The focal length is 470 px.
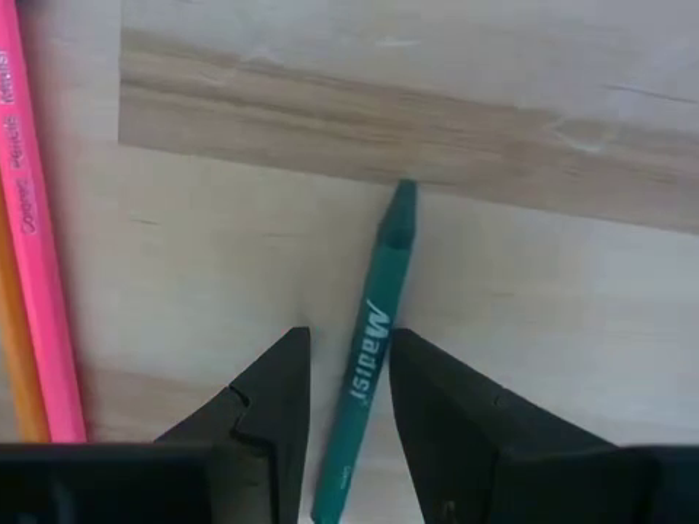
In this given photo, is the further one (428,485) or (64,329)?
(64,329)

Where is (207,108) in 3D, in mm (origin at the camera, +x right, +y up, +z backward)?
(-29, 31, -94)

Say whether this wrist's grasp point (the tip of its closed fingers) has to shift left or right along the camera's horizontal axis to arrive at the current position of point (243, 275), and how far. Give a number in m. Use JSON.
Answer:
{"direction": "left", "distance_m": 0.024}

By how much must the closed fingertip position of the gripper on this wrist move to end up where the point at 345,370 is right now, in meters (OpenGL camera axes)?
(-0.001, -0.007, -0.004)

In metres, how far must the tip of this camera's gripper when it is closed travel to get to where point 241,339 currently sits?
0.03

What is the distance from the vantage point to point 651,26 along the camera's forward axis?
0.10 meters

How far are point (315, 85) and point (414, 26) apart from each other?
0.02m

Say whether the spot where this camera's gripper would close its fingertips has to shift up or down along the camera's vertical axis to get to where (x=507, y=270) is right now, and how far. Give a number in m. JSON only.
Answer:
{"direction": "up", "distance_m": 0.017}

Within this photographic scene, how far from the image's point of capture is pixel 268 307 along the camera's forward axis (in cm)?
10.8

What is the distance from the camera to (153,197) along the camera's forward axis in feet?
0.33

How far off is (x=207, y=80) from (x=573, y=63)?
0.235 ft

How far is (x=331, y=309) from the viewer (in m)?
0.11

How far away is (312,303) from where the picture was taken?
10.8cm

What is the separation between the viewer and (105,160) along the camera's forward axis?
0.10m

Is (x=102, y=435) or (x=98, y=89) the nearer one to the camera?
(x=98, y=89)

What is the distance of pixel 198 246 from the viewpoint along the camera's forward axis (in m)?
0.10

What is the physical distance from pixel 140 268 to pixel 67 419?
0.139 feet

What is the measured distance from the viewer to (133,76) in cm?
9.2

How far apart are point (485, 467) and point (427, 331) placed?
0.164ft

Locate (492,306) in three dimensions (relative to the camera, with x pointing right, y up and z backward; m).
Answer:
(0.032, -0.010, -0.111)

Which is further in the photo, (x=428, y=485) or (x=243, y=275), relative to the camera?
(x=243, y=275)

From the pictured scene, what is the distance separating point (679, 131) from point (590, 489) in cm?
8.6

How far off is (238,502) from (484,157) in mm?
83

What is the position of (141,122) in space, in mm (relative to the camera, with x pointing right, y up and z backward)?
(-43, 29, -94)

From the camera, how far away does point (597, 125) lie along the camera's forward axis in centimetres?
10.0
